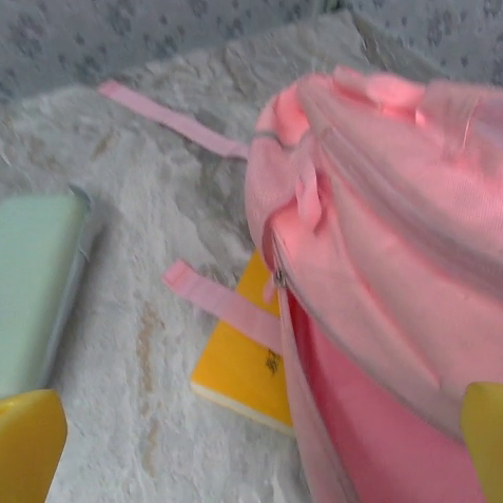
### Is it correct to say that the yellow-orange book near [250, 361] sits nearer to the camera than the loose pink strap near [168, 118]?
Yes

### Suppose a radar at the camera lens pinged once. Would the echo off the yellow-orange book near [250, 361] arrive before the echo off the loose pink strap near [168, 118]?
Yes

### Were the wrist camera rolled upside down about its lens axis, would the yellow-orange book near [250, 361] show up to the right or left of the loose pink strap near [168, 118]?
Left

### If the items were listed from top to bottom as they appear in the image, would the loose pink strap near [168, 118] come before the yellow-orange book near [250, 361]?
Yes

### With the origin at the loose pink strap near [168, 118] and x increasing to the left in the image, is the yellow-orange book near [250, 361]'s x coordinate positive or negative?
Negative

